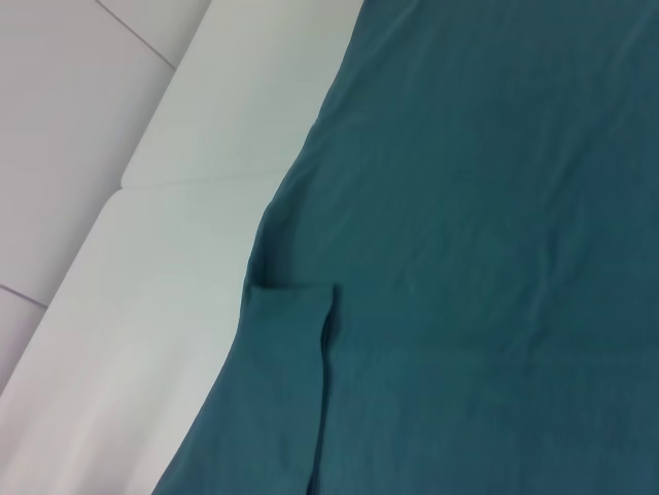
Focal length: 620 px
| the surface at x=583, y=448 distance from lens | 30 cm |
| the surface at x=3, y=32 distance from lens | 75 cm |
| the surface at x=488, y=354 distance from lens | 36 cm |
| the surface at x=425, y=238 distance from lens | 44 cm |
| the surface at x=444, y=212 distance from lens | 44 cm |
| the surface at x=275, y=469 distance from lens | 42 cm |
